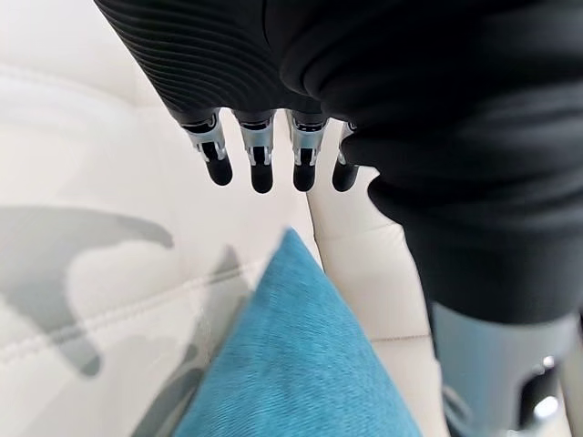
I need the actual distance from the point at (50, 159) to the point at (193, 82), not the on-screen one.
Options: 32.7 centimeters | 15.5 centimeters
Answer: 15.5 centimeters
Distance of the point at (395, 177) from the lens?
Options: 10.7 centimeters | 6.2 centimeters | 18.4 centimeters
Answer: 6.2 centimeters
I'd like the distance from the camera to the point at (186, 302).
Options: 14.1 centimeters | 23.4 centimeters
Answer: 23.4 centimeters
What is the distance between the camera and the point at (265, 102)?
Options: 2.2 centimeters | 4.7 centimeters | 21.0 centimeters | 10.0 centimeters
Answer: 10.0 centimeters
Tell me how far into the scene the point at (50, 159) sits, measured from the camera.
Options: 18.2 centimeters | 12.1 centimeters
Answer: 18.2 centimeters
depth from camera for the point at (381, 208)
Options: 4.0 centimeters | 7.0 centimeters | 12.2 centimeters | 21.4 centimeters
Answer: 7.0 centimeters
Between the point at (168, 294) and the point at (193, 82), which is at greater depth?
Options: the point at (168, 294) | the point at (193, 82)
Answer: the point at (168, 294)
